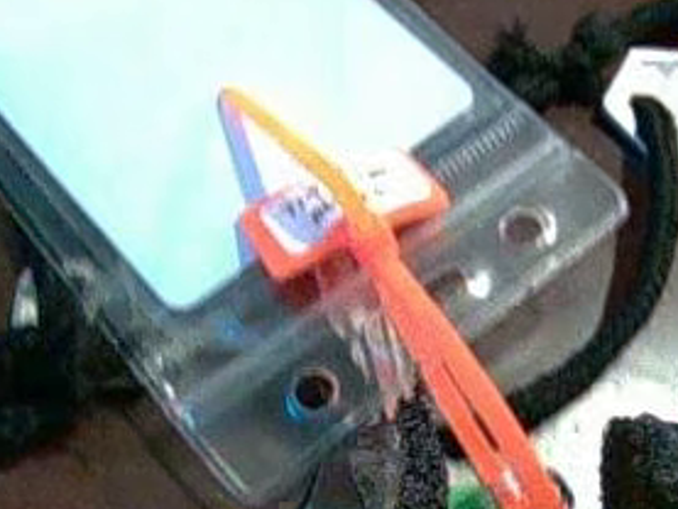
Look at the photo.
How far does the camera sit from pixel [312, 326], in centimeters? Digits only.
12.1
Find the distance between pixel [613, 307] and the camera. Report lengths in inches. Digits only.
5.1
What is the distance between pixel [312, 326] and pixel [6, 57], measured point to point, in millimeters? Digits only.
62
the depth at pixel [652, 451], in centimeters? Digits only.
8.6
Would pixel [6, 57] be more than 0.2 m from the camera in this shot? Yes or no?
no
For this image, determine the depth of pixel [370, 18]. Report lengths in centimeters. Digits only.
14.9
